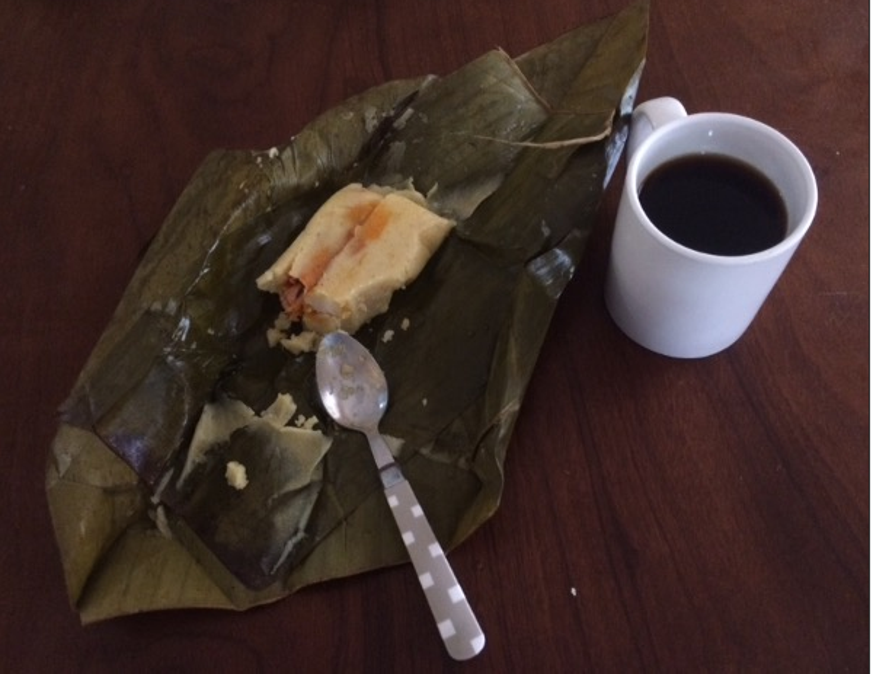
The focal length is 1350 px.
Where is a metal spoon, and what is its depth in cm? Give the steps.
Pixel: (363, 414)
Opposite edges: (328, 335), (470, 655)
Apparent size = √((470 - 328)² + (655 - 335)²) = 350 px
True size ≈ 15.3 cm
Depth = focal length × true size / apparent size = 1350 × 15.3 / 350 = 59.0 cm
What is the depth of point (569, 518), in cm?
58.3
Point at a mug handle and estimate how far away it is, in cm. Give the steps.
Pixel: (652, 120)
Opposite edges: (627, 140), (675, 99)
Apparent size = √((675 - 627)² + (140 - 99)²) = 63 px
True size ≈ 2.8 cm
Depth = focal length × true size / apparent size = 1350 × 2.8 / 63 = 60.0 cm
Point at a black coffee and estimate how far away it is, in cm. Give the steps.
Pixel: (715, 205)
Opposite edges: (642, 187), (787, 224)
Apparent size = √((787 - 642)² + (224 - 187)²) = 150 px
True size ≈ 6.6 cm
Depth = focal length × true size / apparent size = 1350 × 6.6 / 150 = 59.4 cm
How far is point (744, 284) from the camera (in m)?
0.563
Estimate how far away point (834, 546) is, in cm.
57.5
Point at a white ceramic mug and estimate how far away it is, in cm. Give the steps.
Pixel: (678, 272)
Opposite edges: (667, 354), (731, 115)
Apparent size = √((731 - 667)² + (354 - 115)²) = 247 px
True size ≈ 10.7 cm
Depth = focal length × true size / apparent size = 1350 × 10.7 / 247 = 58.5 cm
